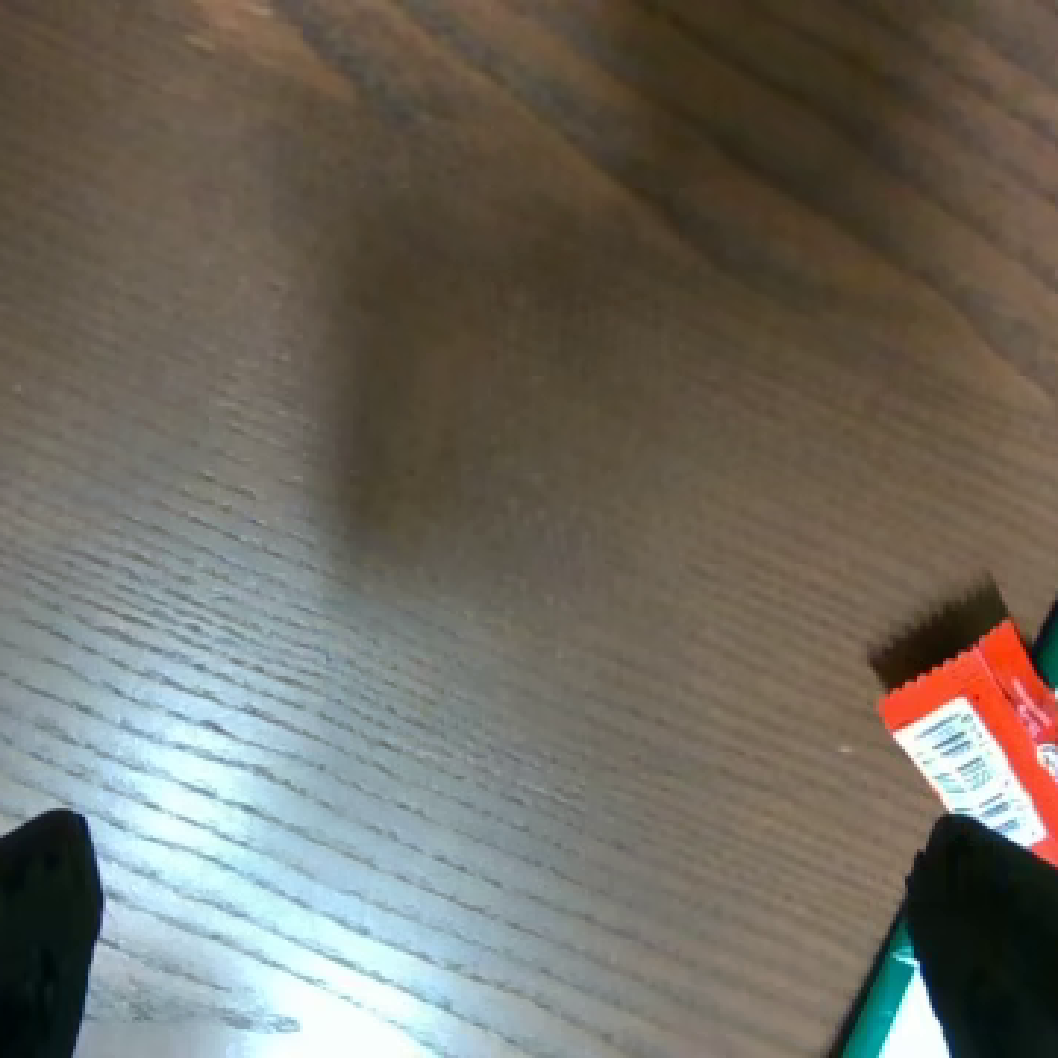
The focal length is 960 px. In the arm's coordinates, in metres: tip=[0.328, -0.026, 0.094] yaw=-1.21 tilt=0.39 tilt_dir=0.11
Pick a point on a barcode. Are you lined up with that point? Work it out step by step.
Barcode: at (950, 747)
Where the gripper would land: (441, 652)
Offset right in the picture ≈ 0.102 m
Offset up in the picture ≈ -0.016 m
Picture right, in the arm's axes = (cos(yaw), sin(yaw)) = (cos(-1.21), sin(-1.21)) = (0.353, -0.936)
Picture up, in the arm's axes = (-sin(yaw), cos(yaw)) = (0.936, 0.353)
Move = offset right × picture right + offset up × picture up = 0.102 × (0.353, -0.936) + (-0.016) × (0.936, 0.353) = (0.021, -0.101) m
New position = tip + move = (0.328, -0.026) + (0.021, -0.101) = (0.349, -0.127) m
Length of the move = √(0.021² + (-0.101)²) = 0.103 m
Lined up (within 0.02 m)? 0.103 ≥ 0.02, so no
